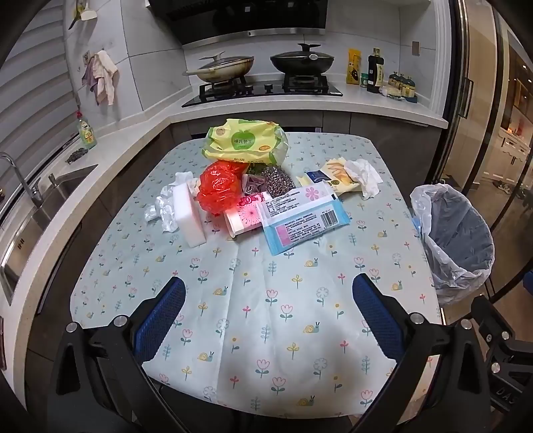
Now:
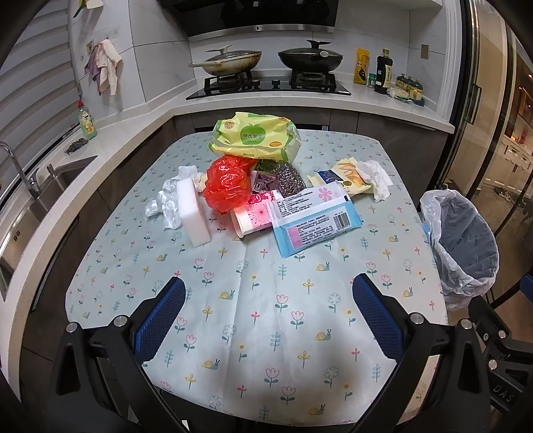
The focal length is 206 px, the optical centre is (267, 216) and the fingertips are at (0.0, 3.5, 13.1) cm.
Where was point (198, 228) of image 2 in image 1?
[193, 230]
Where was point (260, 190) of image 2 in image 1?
[251, 192]
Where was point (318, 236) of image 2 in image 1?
[306, 234]
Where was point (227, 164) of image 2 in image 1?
[218, 169]
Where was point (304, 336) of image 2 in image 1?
[293, 329]
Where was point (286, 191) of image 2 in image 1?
[275, 192]
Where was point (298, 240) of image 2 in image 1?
[287, 238]
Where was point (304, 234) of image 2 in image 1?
[293, 232]
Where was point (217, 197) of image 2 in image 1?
[209, 200]
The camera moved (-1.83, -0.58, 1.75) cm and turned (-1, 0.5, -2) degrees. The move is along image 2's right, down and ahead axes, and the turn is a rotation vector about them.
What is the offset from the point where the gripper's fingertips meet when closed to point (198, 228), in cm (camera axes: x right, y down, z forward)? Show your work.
Same point in image 1: (193, 230)
Lens distortion: small
Corrected for the turn = (193, 230) rotated by (1, -0.5, 2) degrees = (191, 224)
Disparity in x = 191 - 198 = -7 px, too small to triangulate
Estimated depth ≈ 29.4 cm
Right of the camera ≈ -10.3 cm
Down from the camera ≈ 1.9 cm
From the fingertips = (right, down, depth) - fingertips = (-10.3, 1.9, 29.4) - (0.0, 3.5, 13.1) = (-10.3, -1.6, 16.3) cm
Between the fingers? no
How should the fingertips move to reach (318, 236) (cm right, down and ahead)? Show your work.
Same point in image 1: (306, 234)
Lens distortion: too large to triangulate
Estimated depth ≈ 29.1 cm
Right of the camera ≈ 7.4 cm
Down from the camera ≈ 2.9 cm
From the fingertips = (right, down, depth) - fingertips = (7.4, 2.9, 29.1) - (0.0, 3.5, 13.1) = (7.4, -0.6, 16.0) cm
Between the fingers? no
